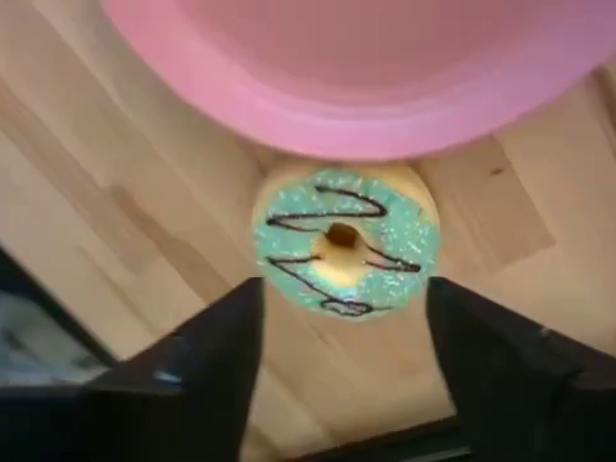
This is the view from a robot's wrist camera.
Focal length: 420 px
The segment joining the pink plate seen at (381, 64) and the green donut seen at (345, 240) has a length of 0.076 metres.
The depth of the green donut seen at (345, 240) exceeds that of the pink plate seen at (381, 64) by 0.031 metres.
Depth-wise, of the spot at (394, 22) and the spot at (569, 354), the nearer is the spot at (569, 354).
The z-distance from the camera to the spot at (235, 103) is 0.176 metres.
The z-distance from the camera to the spot at (1, 349) is 0.323 metres.
The distance of the spot at (569, 354) from the spot at (196, 71) is about 0.164 metres.
